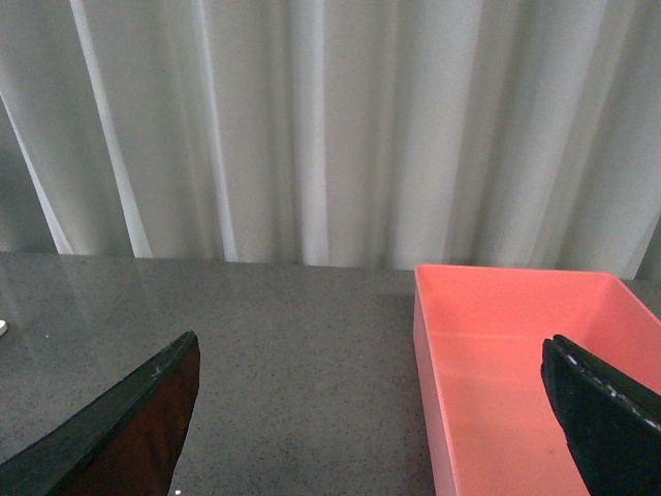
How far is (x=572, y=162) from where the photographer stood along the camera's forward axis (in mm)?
603

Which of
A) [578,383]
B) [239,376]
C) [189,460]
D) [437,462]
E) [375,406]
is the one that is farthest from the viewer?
[239,376]

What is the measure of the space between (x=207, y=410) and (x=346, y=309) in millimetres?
239

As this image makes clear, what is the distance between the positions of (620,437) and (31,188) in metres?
0.857

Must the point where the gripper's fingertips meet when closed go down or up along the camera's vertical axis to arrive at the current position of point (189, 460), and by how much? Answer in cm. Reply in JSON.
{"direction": "down", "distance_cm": 17.8}

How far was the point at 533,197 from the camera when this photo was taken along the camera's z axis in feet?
2.010

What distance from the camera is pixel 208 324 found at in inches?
22.57

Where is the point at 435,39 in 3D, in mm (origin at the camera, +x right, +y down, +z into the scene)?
(136, -276, 529)

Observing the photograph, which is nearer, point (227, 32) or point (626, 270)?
point (227, 32)

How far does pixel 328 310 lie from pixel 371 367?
0.410 feet

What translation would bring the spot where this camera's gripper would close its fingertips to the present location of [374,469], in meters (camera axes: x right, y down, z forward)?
(0.034, 0.181, 0.284)

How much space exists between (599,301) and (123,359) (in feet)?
1.965

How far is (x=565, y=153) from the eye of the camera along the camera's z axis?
0.574m

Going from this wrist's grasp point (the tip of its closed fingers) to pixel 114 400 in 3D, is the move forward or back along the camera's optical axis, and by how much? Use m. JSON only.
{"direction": "back", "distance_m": 0.026}

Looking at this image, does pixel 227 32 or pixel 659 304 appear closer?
pixel 227 32

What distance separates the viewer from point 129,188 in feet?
2.151

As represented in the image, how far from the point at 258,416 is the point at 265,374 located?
61 mm

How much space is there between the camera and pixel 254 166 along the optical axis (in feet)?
2.132

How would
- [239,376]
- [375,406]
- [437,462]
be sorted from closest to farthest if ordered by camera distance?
[437,462]
[375,406]
[239,376]

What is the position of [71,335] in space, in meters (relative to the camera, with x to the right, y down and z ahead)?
(-0.353, 0.112, 0.556)

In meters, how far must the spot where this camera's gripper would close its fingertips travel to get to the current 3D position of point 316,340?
0.453

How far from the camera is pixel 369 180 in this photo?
2.128ft

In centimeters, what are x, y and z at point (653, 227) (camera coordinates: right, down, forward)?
(48.4, -3.8, 61.0)

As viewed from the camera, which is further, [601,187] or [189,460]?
[601,187]

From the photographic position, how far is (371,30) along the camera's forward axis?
0.538 meters

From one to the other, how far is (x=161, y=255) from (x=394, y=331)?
0.441 metres

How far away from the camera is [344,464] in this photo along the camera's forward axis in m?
0.390
